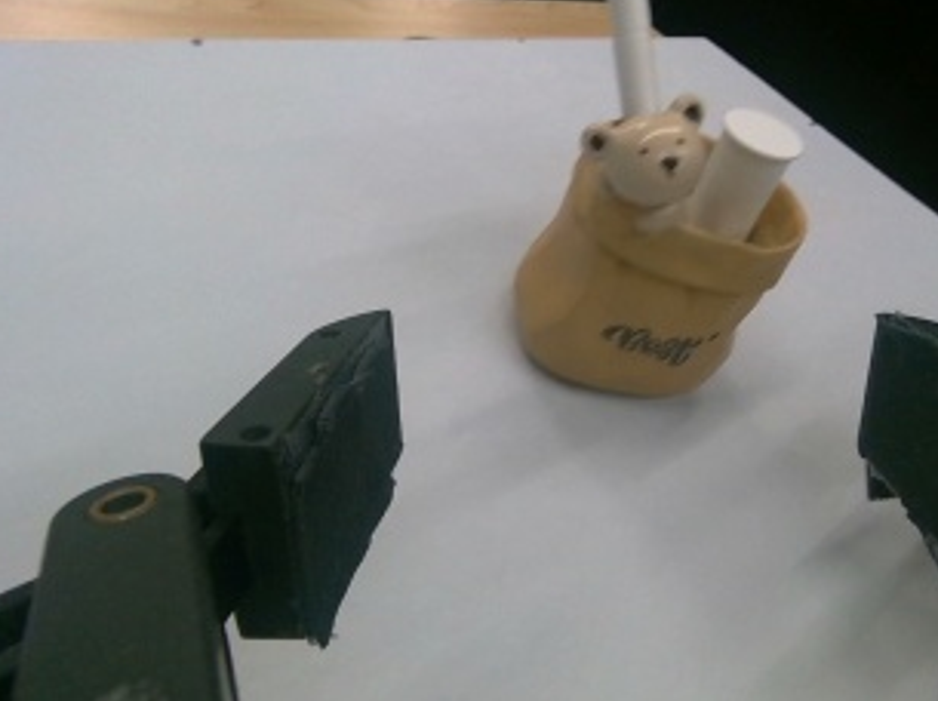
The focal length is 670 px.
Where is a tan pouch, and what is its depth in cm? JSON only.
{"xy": [638, 299], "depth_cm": 21.3}
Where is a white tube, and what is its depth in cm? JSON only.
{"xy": [761, 146], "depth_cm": 20.5}
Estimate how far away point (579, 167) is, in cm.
21.7
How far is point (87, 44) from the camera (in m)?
0.294
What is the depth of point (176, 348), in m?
0.206
